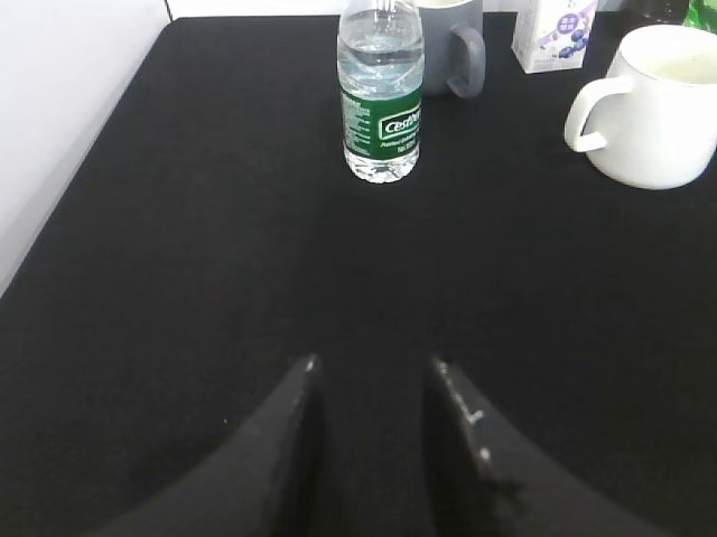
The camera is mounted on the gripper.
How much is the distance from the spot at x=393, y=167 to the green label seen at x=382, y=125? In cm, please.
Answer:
4 centimetres.
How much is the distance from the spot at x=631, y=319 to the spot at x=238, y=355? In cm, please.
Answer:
23 centimetres.
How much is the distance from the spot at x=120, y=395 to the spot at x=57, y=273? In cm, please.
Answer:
11 centimetres.
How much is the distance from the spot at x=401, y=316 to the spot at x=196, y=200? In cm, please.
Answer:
18 centimetres.
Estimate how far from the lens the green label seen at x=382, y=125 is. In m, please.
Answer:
0.37 metres.
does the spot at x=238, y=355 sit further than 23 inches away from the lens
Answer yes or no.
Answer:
No.
